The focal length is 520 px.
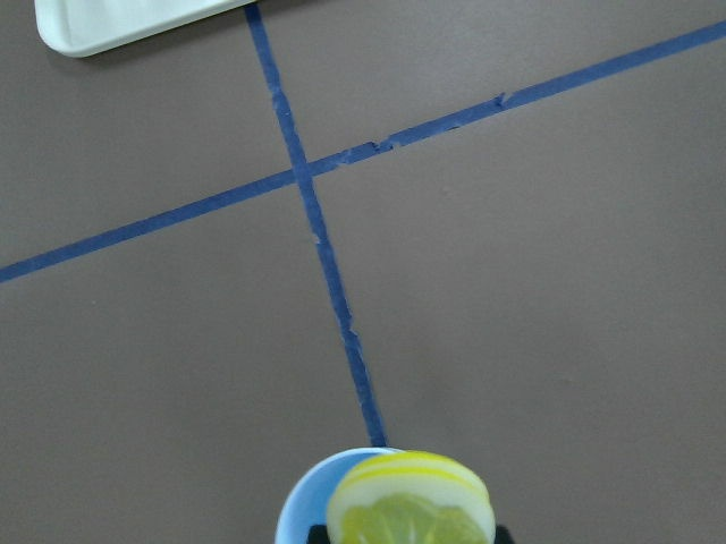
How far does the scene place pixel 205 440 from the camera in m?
0.30

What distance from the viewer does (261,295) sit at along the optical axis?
318mm

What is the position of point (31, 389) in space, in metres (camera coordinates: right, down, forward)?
(-0.209, 0.075, 0.327)

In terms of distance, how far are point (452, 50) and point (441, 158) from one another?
7.3 centimetres

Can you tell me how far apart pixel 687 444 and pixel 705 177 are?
14.7 cm

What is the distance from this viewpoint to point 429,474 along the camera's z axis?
0.14 metres

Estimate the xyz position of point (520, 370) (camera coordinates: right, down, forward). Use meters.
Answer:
(0.086, 0.055, 0.289)

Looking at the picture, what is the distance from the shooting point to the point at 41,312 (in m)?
0.34

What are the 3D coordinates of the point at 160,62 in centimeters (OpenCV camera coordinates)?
(-14.1, -14.3, 36.2)

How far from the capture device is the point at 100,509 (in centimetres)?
30.6

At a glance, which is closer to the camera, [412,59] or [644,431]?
[644,431]

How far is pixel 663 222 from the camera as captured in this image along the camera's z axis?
0.29 m

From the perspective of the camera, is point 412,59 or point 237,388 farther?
point 412,59

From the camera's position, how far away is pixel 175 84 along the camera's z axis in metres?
0.36

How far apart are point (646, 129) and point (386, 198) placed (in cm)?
15.6

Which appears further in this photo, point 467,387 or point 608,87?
point 608,87

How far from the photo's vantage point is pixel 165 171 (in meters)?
0.34

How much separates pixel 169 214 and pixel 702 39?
0.34 m

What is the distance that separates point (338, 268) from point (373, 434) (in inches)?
3.85

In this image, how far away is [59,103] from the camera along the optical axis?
36.7 centimetres

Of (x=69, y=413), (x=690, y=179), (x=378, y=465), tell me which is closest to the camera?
(x=378, y=465)

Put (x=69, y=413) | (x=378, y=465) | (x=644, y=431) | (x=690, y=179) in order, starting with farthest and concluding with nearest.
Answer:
(x=69, y=413) → (x=690, y=179) → (x=644, y=431) → (x=378, y=465)

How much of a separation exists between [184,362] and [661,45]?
0.34 metres
